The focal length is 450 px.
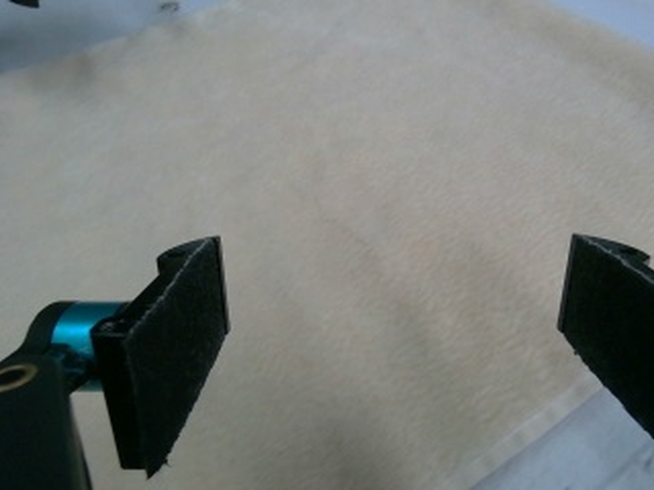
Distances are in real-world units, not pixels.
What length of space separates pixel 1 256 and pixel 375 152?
187mm

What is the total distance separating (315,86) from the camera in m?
0.273

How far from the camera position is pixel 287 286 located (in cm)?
18.4

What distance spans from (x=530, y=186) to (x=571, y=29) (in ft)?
0.510

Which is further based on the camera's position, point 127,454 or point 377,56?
point 377,56

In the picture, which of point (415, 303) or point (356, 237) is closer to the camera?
point (415, 303)

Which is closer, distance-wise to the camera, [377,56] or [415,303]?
[415,303]

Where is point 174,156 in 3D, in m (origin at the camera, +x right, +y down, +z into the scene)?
(-0.083, -0.048, 0.245)

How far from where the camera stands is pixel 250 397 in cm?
15.7

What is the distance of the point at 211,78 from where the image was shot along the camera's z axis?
0.292 meters

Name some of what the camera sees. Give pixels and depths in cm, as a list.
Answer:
- towel [375, 172]: 22.0 cm

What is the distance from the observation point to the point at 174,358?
79 mm

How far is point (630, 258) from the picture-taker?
0.080 metres

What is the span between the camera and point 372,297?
0.176 metres

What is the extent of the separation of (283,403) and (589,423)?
100 millimetres

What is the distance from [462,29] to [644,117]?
5.16 inches

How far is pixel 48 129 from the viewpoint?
27.7 centimetres

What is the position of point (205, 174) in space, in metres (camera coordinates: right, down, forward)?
(-0.063, -0.037, 0.233)
